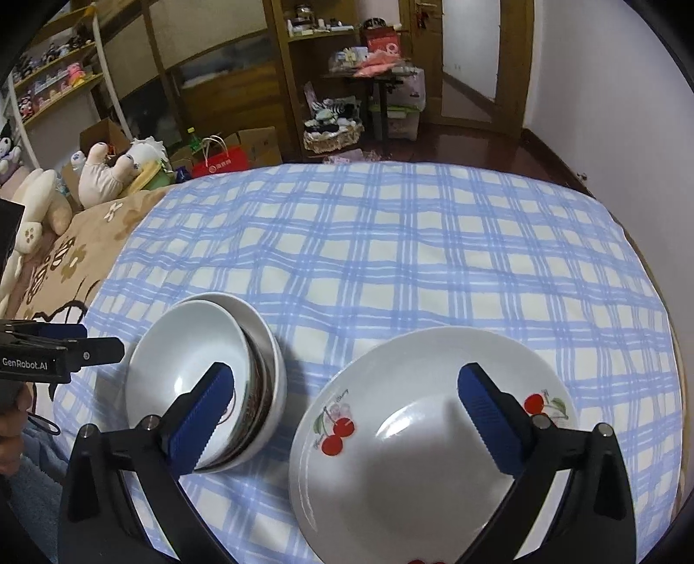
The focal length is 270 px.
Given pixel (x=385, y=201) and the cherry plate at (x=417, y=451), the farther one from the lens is pixel (x=385, y=201).
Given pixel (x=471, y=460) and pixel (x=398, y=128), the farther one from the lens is pixel (x=398, y=128).
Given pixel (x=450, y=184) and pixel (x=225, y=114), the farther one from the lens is pixel (x=225, y=114).
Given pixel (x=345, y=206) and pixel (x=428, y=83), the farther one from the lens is pixel (x=428, y=83).
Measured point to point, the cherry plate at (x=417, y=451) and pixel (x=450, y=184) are 12.8 inches apart.
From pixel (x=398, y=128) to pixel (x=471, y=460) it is 62.3 inches.
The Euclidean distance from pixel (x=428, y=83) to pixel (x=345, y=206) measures 67.1 inches.
